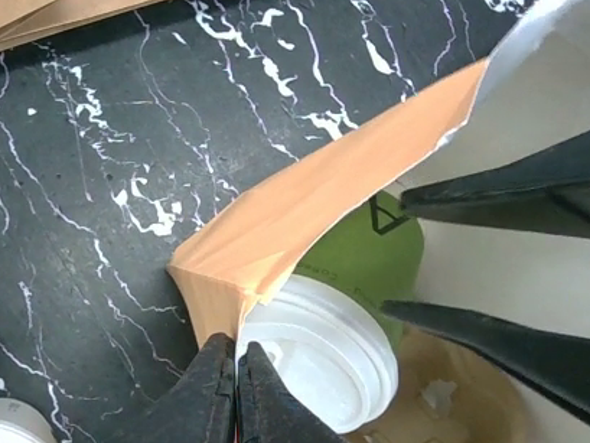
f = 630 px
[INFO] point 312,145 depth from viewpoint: 41.4 centimetres
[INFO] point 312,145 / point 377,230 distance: 14.9 centimetres
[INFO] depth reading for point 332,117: 42.1 centimetres
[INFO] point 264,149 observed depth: 40.6 centimetres
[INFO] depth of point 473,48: 45.6 centimetres
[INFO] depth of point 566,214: 17.5 centimetres
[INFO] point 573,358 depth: 14.1 centimetres
